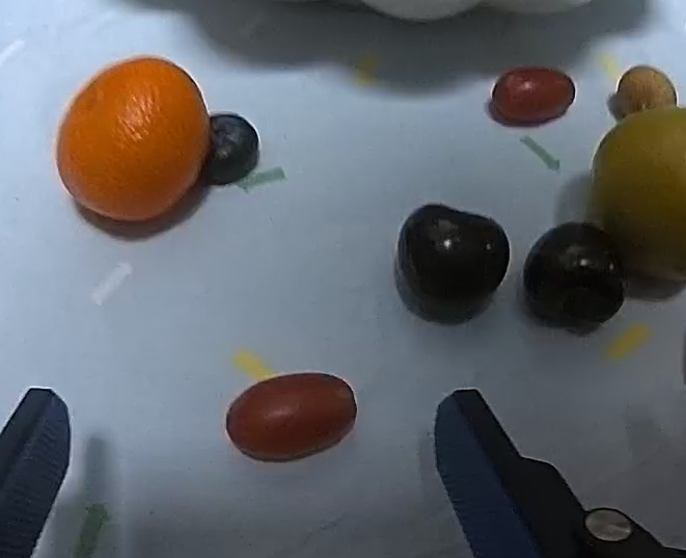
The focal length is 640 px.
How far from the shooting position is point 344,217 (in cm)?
18.1

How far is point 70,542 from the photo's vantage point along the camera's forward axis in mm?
130

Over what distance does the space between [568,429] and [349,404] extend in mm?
57

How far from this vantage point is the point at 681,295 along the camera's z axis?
0.17 meters

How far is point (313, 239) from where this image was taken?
177 millimetres

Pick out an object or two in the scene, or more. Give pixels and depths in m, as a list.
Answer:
- small slippery red fruit [291, 415]: 0.138 m

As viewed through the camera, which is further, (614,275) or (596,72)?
(596,72)

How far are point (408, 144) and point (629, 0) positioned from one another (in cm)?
14.3

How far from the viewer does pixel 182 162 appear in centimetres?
16.3

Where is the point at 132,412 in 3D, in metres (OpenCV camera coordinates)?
(-0.051, 0.034, 0.148)

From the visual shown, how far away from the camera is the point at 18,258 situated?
168 millimetres

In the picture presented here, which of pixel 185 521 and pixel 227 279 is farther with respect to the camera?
pixel 227 279

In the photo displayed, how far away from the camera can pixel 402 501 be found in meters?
0.14

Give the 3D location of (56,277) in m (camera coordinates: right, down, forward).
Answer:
(-0.080, 0.000, 0.165)

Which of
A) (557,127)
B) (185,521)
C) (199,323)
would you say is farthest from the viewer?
(557,127)

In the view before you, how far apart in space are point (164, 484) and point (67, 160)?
0.09 metres

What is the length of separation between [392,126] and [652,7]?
0.488 feet

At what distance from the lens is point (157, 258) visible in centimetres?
17.1
